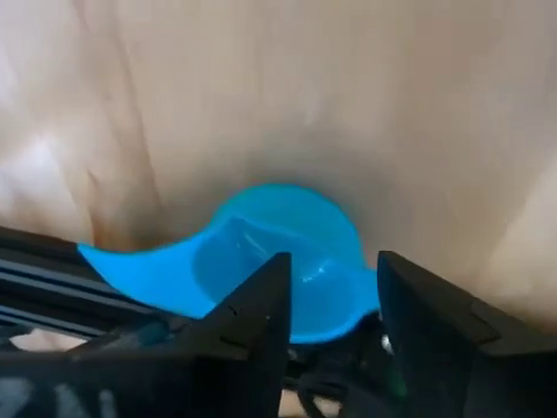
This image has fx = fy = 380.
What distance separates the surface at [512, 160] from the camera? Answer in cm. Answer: Around 11.2 cm.
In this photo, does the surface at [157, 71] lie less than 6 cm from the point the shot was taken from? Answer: No.
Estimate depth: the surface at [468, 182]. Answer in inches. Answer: Roughly 4.7 in from the viewpoint.
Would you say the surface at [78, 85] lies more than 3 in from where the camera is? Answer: Yes.
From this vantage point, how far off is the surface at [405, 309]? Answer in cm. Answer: It's about 8.3 cm away.
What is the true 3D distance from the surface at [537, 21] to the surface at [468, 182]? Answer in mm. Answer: Estimated: 50 mm.
